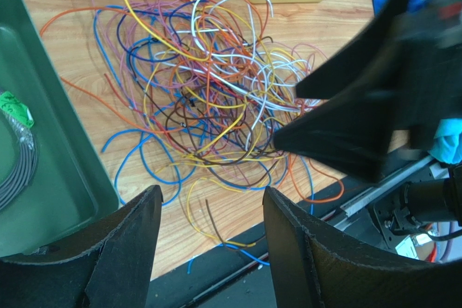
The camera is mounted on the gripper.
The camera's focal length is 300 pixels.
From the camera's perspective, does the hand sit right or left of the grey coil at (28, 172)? right
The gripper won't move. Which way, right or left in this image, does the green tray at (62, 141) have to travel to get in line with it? right
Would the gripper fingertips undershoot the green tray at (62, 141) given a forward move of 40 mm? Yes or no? yes
